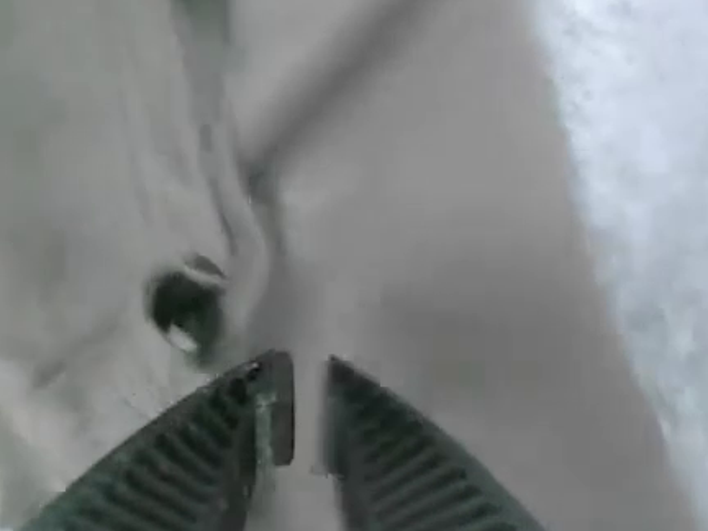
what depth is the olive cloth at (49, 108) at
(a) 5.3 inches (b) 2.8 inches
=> (a)
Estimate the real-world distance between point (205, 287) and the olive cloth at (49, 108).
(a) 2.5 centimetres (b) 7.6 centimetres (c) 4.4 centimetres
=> (c)
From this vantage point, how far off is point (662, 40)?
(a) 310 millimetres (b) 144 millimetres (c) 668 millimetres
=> (b)
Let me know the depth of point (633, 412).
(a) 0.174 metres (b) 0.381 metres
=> (a)
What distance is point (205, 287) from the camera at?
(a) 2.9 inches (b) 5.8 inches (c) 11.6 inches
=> (b)
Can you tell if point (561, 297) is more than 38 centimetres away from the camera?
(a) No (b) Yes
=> (a)
